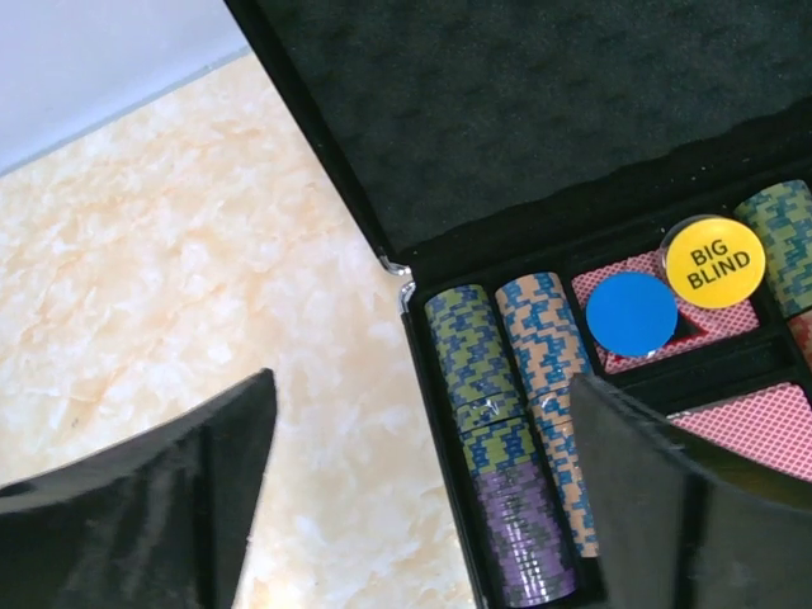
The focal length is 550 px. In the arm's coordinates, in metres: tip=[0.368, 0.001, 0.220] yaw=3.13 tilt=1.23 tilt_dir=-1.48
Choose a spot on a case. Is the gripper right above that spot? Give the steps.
Case: pixel (528, 130)
Going straight down, the gripper lands at: (505, 443)
Offset right in the image ≈ 0.026 m
Offset up in the image ≈ 0.157 m
Image right, in the arm's axes = (cos(yaw), sin(yaw)) = (cos(3.13), sin(3.13)) = (-1.000, 0.012)
Image up, in the arm's axes = (-sin(yaw), cos(yaw)) = (-0.012, -1.000)
Move = offset right × image right + offset up × image up = 0.026 × (-1.000, 0.012) + 0.157 × (-0.012, -1.000) = (-0.028, -0.157) m
Target = tip + move = (0.368, 0.001) + (-0.028, -0.157) = (0.340, -0.156) m
Length of the move = √((-0.028)² + (-0.157)²) = 0.159 m
Lined up (within 0.02 m)? 0.159 ≥ 0.02, so no
